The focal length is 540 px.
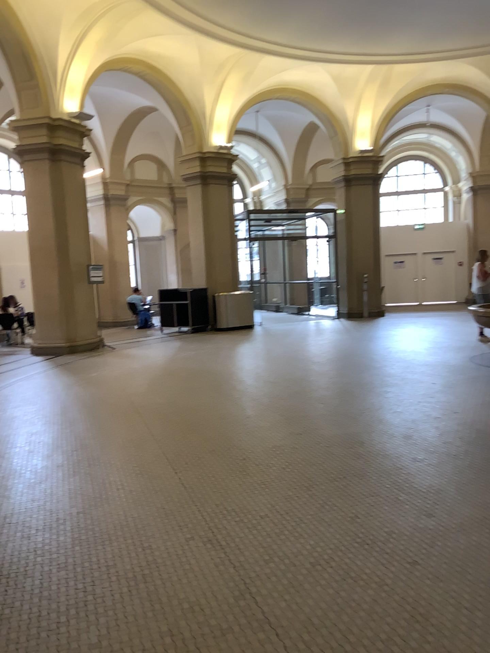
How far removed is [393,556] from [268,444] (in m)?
1.91

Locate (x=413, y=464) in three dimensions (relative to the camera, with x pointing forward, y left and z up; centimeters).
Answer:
(392, -121, -101)

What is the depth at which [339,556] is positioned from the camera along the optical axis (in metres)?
2.72

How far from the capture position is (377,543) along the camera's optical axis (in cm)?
283

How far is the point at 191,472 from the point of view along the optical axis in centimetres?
398

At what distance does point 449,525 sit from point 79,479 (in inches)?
98.8

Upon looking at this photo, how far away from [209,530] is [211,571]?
42cm

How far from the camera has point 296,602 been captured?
236 centimetres

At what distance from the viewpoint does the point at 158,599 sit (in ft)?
7.95

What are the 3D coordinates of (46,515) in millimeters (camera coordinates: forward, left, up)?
(3359, 1236, -1179)

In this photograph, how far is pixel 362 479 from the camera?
3.69 metres

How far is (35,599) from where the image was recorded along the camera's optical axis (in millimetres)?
2471

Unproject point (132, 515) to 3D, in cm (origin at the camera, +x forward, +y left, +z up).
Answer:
(330, 69, -116)

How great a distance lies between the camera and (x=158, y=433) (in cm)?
495

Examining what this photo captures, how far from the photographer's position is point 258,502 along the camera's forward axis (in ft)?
11.1
